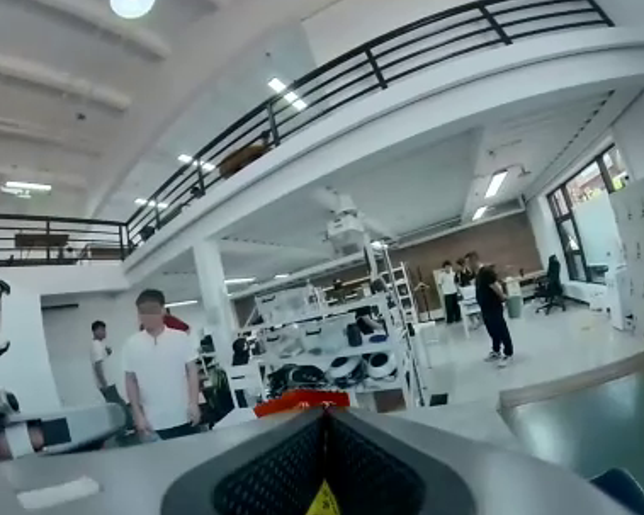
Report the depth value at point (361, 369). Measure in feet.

7.8 feet

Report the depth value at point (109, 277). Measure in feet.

13.0 feet

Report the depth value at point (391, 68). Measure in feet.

7.4 feet

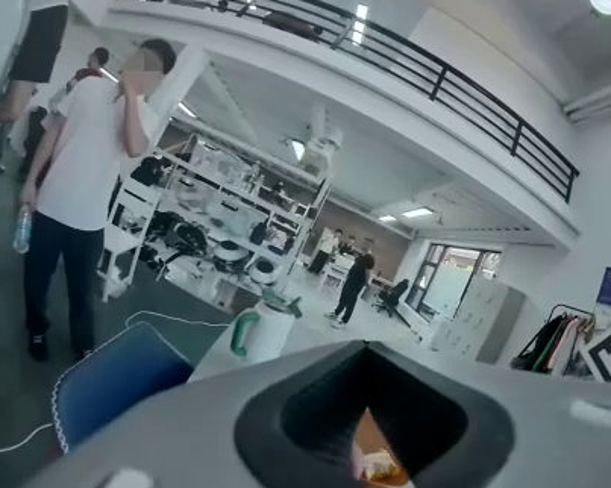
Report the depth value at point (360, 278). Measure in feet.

12.7 feet

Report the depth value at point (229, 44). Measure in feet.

6.6 feet

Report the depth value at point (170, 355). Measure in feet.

1.7 feet

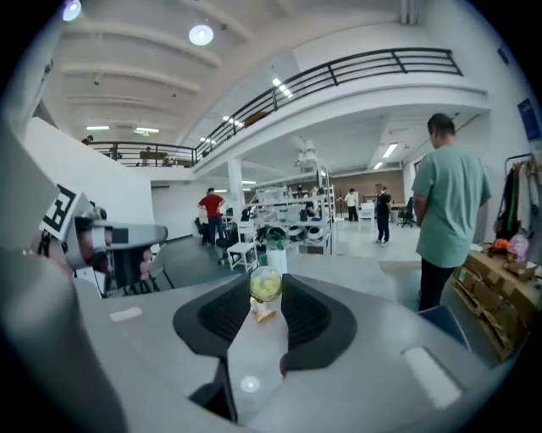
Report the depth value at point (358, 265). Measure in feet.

2.1 feet

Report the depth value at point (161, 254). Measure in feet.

4.5 feet

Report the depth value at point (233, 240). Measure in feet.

8.1 feet

